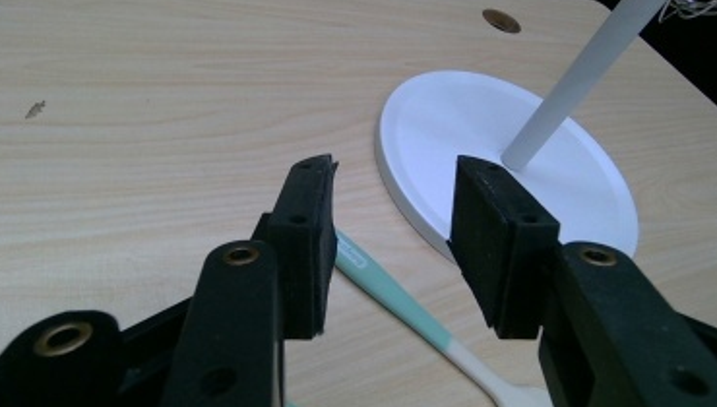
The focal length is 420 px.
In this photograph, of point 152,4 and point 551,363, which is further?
point 152,4

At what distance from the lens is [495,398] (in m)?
0.215

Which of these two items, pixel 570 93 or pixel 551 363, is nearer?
pixel 551 363

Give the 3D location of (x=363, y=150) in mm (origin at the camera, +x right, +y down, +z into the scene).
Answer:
(3, -38, 296)

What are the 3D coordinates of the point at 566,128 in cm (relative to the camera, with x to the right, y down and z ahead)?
(18.3, -6.5, 36.3)

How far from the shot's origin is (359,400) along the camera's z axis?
0.650ft

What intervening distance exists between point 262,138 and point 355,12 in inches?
7.96

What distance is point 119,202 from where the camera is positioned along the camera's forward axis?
0.224 m

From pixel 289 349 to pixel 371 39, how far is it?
0.946ft

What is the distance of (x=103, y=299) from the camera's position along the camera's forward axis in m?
0.194

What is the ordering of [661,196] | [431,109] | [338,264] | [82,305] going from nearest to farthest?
[82,305] → [338,264] → [431,109] → [661,196]

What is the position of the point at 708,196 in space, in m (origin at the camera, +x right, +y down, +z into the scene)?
(0.324, -0.006, 0.381)

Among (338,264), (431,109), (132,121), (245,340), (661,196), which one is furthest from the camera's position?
(661,196)

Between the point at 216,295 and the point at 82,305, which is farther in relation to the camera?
the point at 82,305

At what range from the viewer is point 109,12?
31.0cm

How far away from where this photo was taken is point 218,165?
0.835 ft

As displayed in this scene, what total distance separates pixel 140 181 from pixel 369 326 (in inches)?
5.85

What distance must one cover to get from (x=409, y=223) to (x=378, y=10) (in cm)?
25.8

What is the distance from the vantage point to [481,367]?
0.221m

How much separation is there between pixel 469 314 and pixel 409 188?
84 mm

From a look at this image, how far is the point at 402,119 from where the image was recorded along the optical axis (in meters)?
0.309

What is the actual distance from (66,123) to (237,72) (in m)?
0.114

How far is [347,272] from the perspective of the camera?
23.1cm
